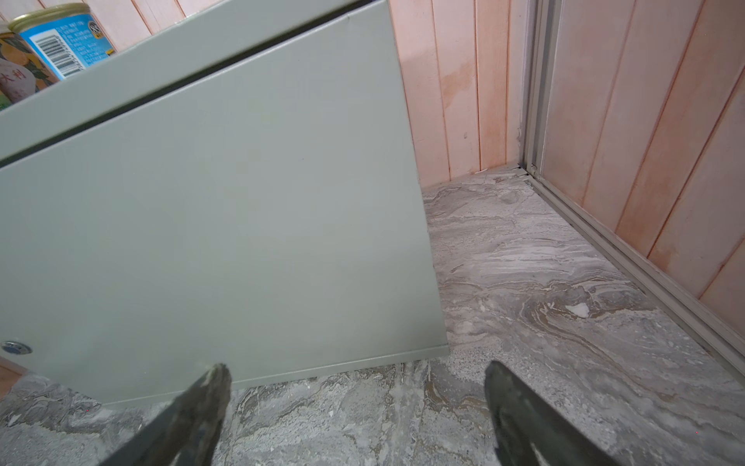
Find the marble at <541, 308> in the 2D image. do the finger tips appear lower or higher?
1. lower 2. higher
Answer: 1
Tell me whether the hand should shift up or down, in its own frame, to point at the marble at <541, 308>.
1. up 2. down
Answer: 2
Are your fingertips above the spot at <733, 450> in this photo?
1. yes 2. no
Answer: 1
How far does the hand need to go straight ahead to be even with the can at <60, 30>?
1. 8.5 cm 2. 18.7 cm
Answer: 2
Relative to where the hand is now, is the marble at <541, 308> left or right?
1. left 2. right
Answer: 2
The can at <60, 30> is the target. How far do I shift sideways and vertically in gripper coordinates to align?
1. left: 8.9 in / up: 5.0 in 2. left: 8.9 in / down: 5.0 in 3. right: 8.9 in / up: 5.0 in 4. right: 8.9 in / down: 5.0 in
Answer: 1
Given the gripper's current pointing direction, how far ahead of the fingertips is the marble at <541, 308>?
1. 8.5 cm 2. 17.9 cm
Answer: 2
